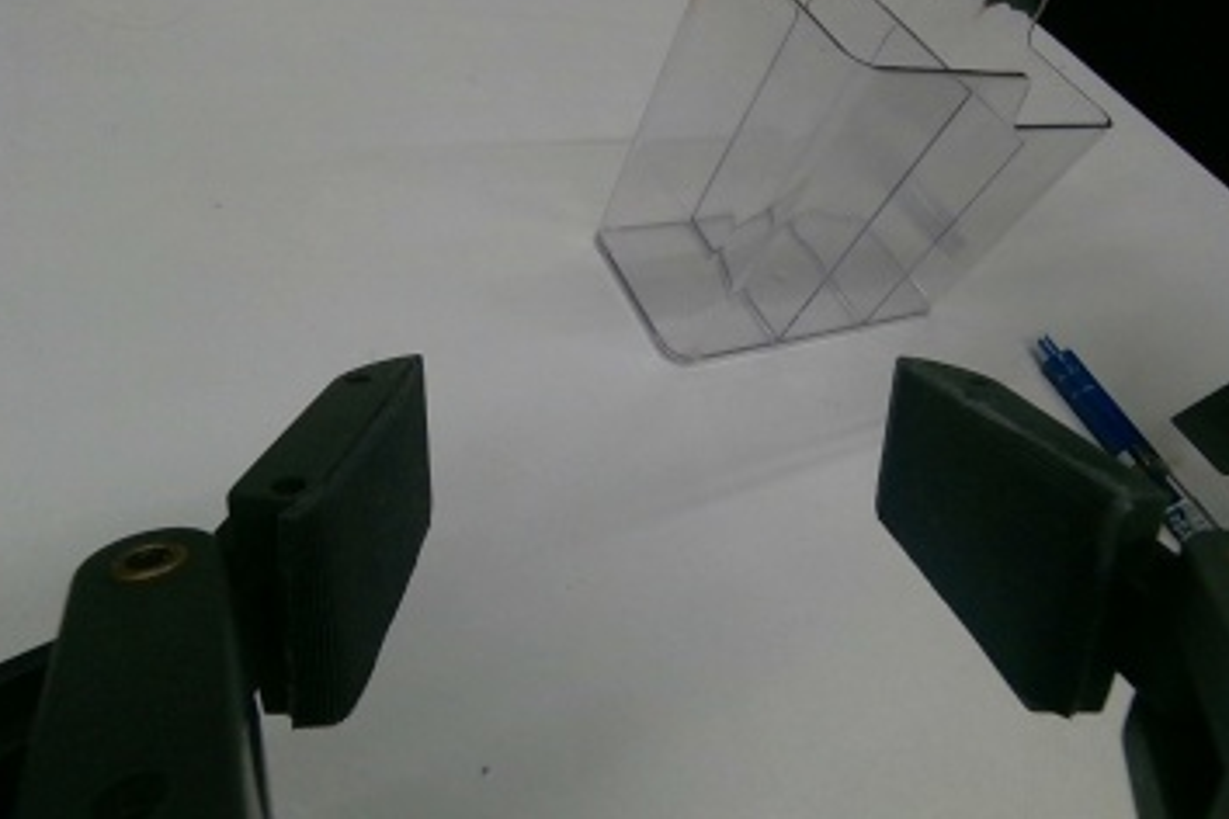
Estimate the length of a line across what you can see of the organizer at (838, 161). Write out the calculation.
Actual size ≈ 13.5 cm
Edge pixels: (623, 173), (1060, 173)
Size in the image = 1060 − 623 = 437 px
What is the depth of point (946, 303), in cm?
30.0
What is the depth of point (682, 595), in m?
0.187
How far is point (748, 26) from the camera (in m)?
0.175
